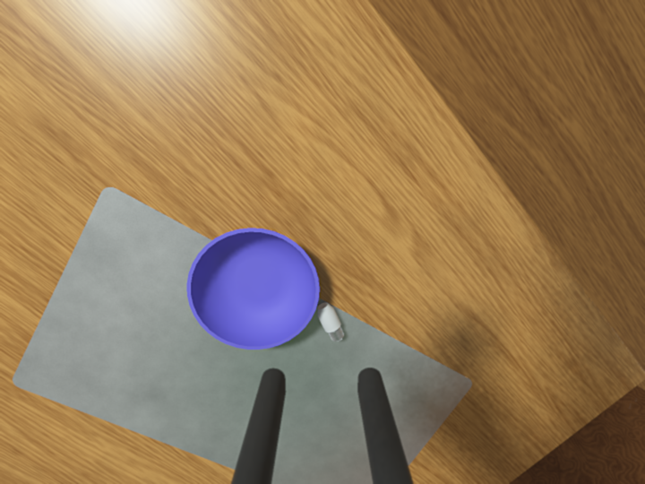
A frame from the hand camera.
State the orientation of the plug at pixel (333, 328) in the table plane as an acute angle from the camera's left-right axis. approximately 66 deg
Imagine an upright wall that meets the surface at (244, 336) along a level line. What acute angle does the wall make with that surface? approximately 25 deg
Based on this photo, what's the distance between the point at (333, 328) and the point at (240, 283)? approximately 0.10 m
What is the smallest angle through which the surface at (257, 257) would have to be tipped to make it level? approximately 0 deg
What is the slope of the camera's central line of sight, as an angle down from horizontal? approximately 75 deg
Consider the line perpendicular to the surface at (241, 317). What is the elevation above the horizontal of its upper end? approximately 52 deg
